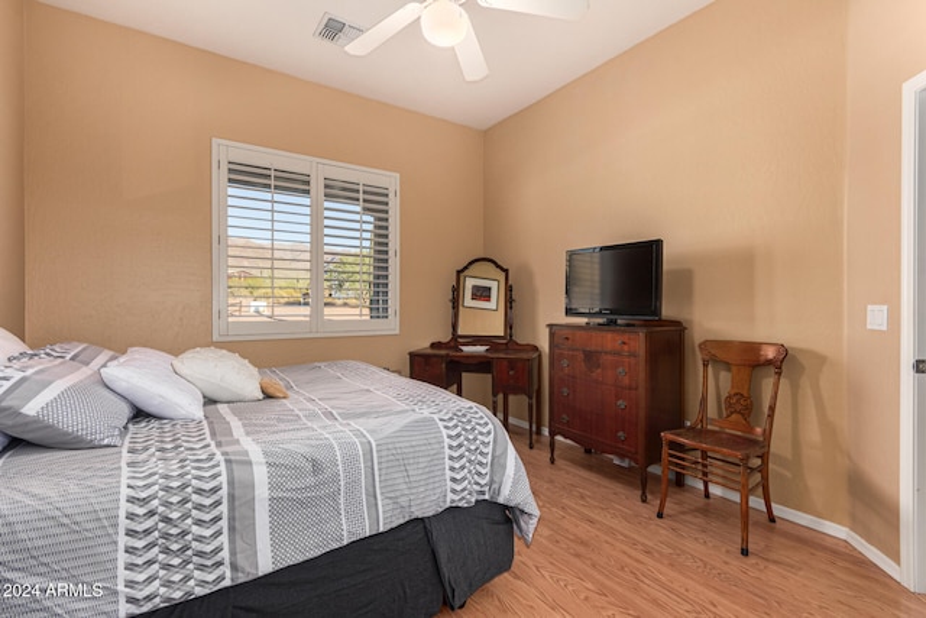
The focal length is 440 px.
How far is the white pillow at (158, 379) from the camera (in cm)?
171.2
